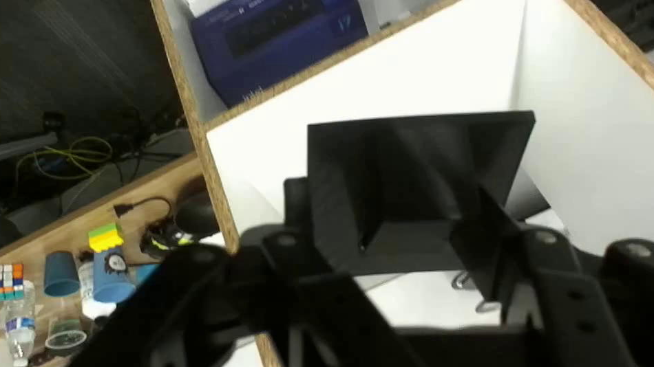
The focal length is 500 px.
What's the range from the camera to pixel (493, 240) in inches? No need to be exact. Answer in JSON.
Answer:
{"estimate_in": 6}
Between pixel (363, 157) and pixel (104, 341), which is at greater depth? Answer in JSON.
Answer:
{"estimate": "pixel (363, 157)"}
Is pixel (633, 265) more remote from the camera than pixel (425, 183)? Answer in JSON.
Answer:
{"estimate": false}
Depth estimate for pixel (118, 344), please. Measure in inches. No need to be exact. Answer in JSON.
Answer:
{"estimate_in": 3}
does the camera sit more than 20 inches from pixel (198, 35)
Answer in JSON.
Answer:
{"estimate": true}
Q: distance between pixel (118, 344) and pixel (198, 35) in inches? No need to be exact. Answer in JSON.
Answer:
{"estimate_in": 24}
